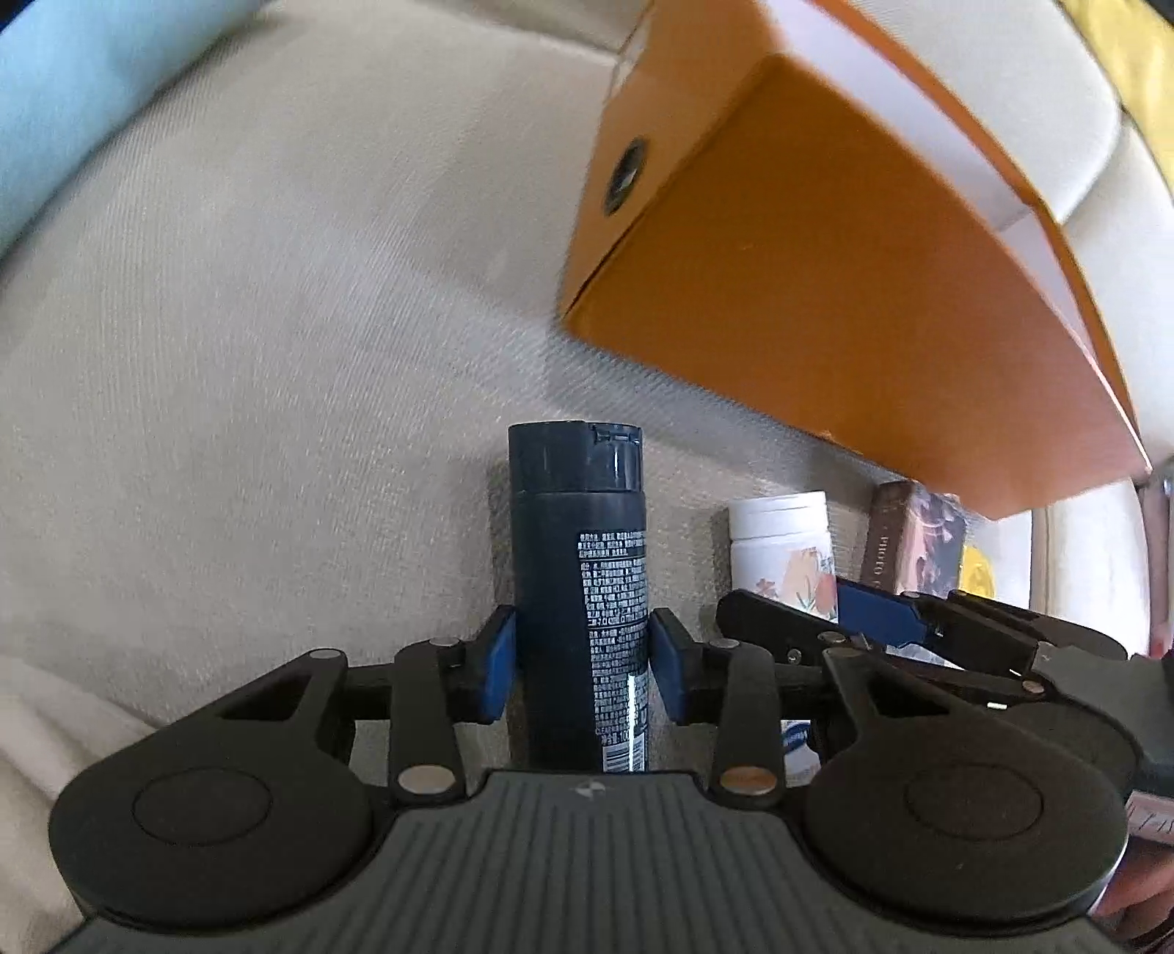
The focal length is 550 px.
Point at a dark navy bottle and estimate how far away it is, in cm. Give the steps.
Pixel: (580, 558)
Edge pixels: (513, 597), (648, 596)
Span in the image = √((648 - 513)² + (597 - 596)²) = 135 px
Actual span ≈ 3.3 cm
Distance = focal length · actual span / span in the image = 550 · 3.3 / 135 = 13.4 cm
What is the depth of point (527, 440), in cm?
12.9
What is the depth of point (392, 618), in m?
0.143
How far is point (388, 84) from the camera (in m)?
0.172
